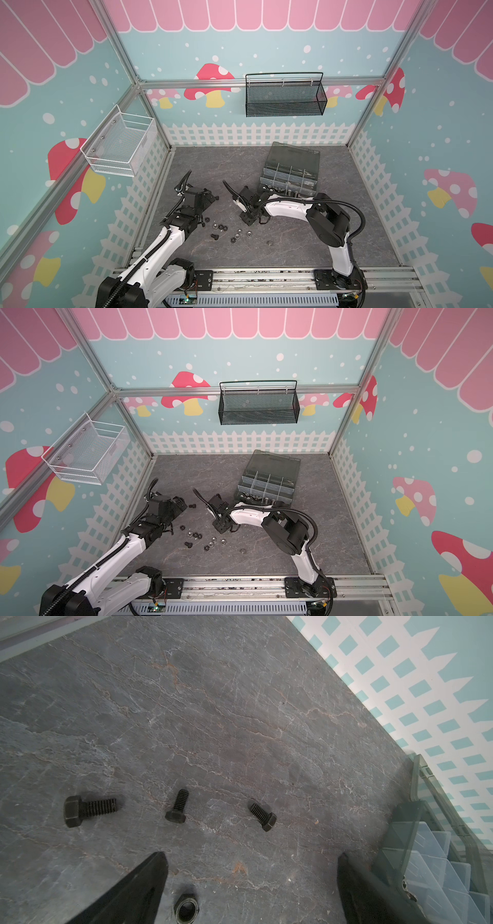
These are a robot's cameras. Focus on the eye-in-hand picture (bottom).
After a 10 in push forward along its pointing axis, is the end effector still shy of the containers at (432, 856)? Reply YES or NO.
NO.

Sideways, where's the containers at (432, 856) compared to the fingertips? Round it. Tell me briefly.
Maybe 13 in right.

